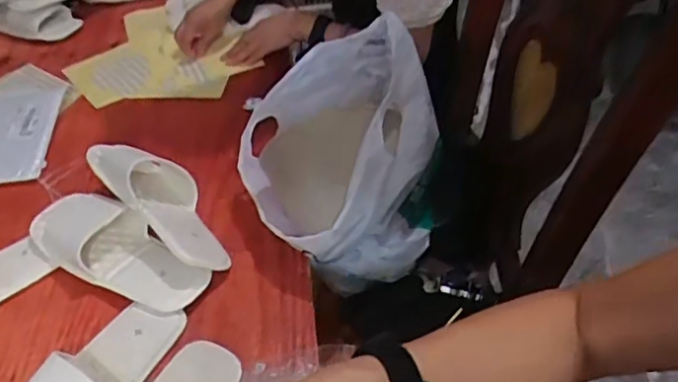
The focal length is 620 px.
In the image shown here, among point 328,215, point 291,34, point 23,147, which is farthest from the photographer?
point 291,34

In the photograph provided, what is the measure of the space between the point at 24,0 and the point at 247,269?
96.0 cm

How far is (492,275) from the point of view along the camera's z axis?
83.3cm

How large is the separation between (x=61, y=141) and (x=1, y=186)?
0.460 ft

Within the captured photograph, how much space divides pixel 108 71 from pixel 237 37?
0.873 feet

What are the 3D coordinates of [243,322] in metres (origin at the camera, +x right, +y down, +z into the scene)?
(-0.115, 0.159, 0.729)

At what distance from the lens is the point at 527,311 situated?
16.27 inches

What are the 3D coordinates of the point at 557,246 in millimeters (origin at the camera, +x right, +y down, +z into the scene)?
(238, 62, 674)

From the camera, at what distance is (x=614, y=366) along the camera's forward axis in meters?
0.41

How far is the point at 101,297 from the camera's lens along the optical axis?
2.506 feet

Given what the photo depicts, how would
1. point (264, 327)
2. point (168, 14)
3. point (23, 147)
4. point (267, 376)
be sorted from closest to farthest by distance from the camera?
1. point (267, 376)
2. point (264, 327)
3. point (23, 147)
4. point (168, 14)

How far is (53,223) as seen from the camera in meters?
0.83

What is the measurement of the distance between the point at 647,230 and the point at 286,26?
3.107 ft

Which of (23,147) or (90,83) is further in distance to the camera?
(90,83)

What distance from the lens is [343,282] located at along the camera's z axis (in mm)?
853

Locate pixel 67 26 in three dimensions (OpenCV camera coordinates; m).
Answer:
(-0.591, -0.356, 1.365)

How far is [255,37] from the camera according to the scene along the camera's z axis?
117.0cm

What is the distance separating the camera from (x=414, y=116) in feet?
2.69

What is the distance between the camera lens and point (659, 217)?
1.45 metres

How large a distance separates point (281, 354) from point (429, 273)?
278 mm

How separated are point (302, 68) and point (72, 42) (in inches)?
29.00

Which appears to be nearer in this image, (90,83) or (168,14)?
(90,83)

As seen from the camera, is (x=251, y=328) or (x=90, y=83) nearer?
(x=251, y=328)
